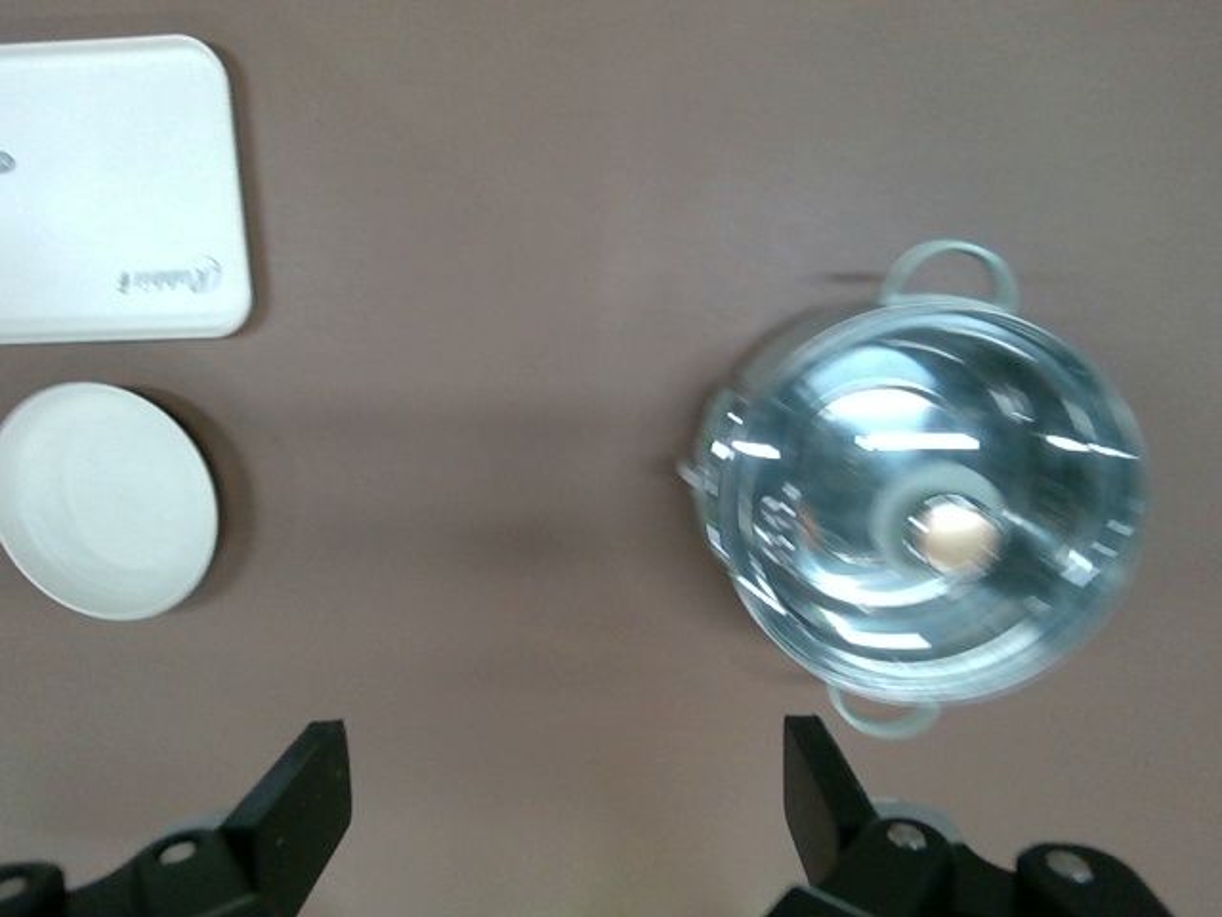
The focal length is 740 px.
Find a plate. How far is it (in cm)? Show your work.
Position in the image: (105, 501)
Endpoints: (109, 386), (109, 619)
Size in the image = 619 - 386 = 233 px
Real size ≈ 20.0 cm
Depth = focal length · real size / size in the image = 740 · 20.0 / 233 = 63.5 cm
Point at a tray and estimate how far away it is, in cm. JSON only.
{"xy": [113, 191], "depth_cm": 57.5}
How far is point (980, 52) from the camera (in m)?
0.504
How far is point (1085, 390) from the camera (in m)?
0.431
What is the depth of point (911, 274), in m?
0.533
